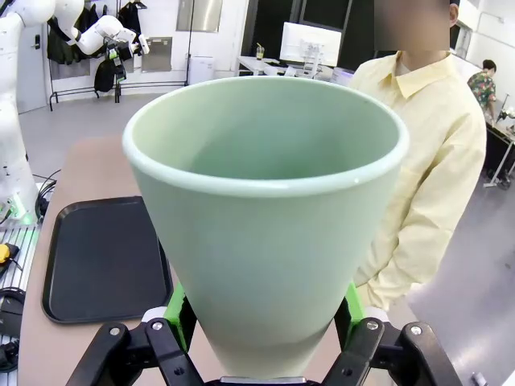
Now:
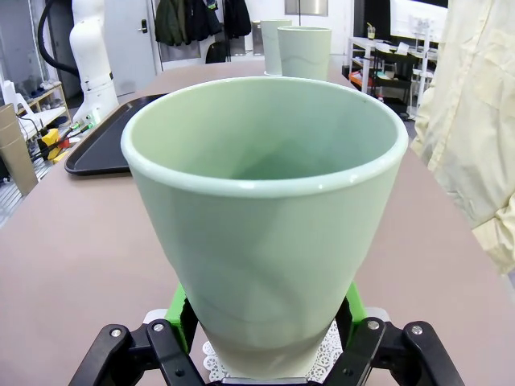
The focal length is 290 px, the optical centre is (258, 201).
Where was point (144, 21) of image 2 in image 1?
[38, 36]
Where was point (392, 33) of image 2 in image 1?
[281, 57]
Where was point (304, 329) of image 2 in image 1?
on the gripper
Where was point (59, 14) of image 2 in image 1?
out of view
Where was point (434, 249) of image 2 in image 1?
[320, 354]
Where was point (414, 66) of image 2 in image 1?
hidden
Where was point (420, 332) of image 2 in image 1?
on the gripper
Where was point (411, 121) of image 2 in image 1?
hidden
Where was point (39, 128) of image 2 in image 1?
out of view
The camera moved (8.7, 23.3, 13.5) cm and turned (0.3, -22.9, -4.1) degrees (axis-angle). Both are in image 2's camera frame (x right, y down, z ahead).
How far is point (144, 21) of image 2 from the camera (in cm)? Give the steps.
Same point in image 1: (38, 36)
Lens distortion: too large to triangulate
Depth ~ 330.7 cm
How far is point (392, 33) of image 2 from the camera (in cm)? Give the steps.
Same point in image 1: (281, 57)
Lens distortion: too large to triangulate
Depth ~ 234.6 cm
